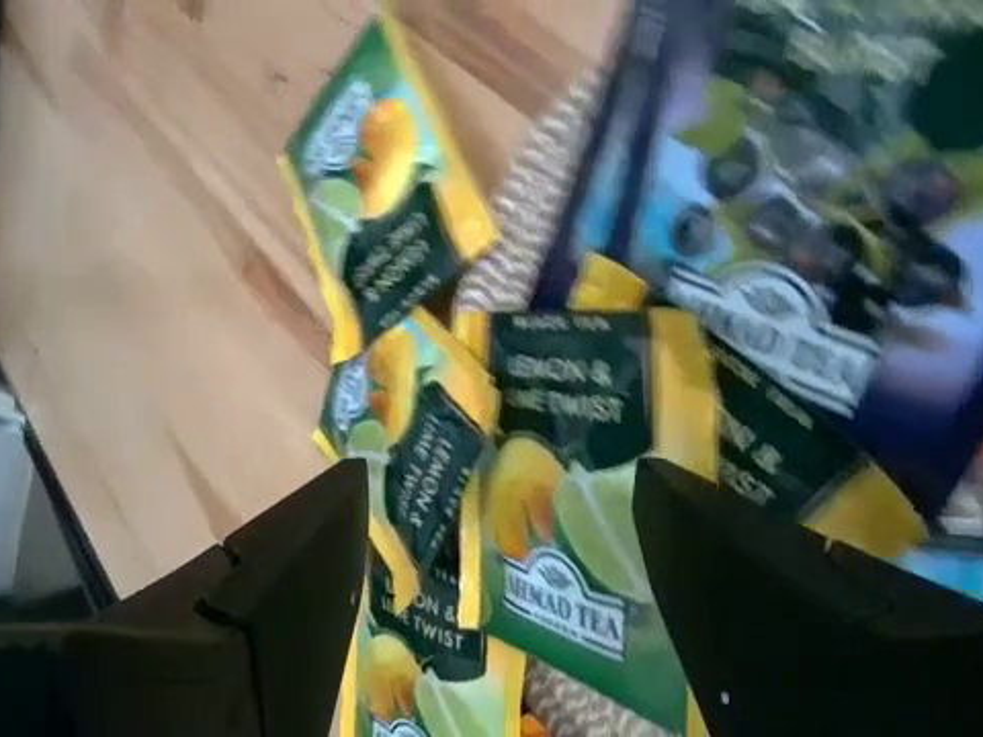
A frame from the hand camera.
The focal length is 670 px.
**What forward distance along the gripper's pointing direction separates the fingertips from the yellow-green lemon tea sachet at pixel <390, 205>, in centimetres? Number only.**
8.5

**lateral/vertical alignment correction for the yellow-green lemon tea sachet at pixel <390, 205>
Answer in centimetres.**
left 2.6, up 3.5

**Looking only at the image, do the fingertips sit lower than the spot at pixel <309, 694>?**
no

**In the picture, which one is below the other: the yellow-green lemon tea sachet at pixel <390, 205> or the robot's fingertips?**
the robot's fingertips

